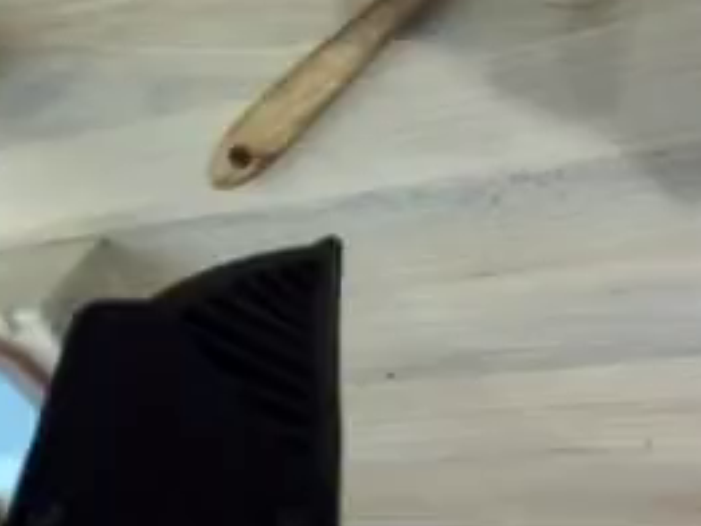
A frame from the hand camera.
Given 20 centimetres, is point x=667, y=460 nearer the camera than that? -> no
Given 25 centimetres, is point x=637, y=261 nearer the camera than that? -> no
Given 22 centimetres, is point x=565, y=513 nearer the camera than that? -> no
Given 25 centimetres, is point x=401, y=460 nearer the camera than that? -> no
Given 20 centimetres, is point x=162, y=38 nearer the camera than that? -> no
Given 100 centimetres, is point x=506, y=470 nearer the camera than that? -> yes
